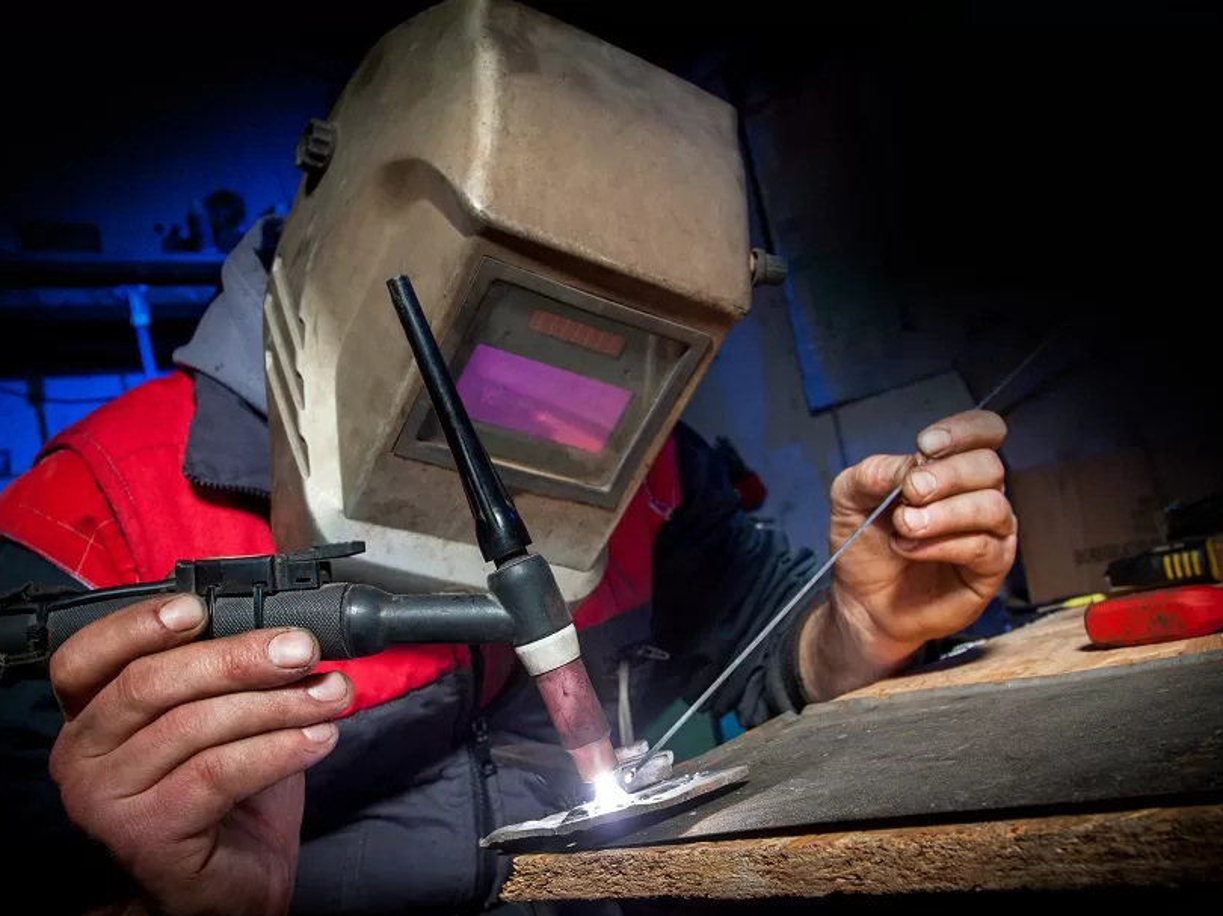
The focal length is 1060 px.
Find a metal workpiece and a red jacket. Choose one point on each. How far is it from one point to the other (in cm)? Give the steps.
Metal workpiece: at (619, 806), depth ~ 41.0 cm
Red jacket: at (165, 522), depth ~ 63.0 cm
Gap across the image ~ 28.6 cm
Depth gap = 63.0 - 41.0 = 22.0 cm
Straight-line distance = sqrt(gap across the image**2 + depth gap**2) = sqrt(28.6**2 + 22.0**2) = 36.1 cm
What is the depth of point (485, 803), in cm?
70.2
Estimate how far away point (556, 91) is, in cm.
49.1
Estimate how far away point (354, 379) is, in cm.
52.6
